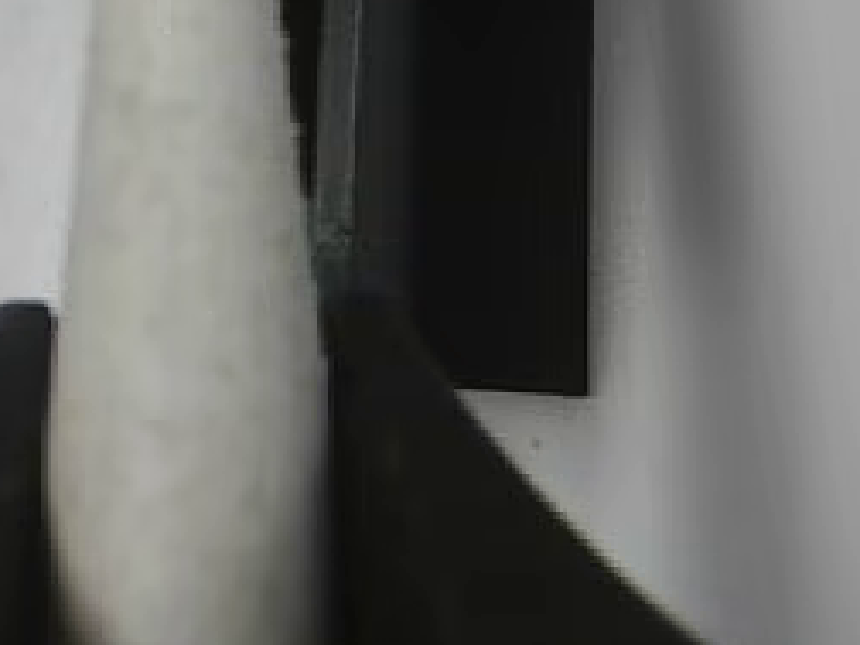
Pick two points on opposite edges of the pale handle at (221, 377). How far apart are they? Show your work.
Physical span ≈ 1.6 cm
Edge pixels: (56, 377), (322, 377)
Span in the image = 322 - 56 = 266 px
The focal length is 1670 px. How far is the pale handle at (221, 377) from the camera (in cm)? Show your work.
Depth = focal length × physical span / span in the image = 1670 × 1.6 / 266 = 10.0 cm
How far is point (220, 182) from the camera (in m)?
0.10
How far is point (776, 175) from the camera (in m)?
0.31
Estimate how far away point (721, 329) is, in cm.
30.2
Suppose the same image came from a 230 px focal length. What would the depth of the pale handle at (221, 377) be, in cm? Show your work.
Depth = focal length × physical span / span in the image = 230 × 1.6 / 266 = 1.4 cm
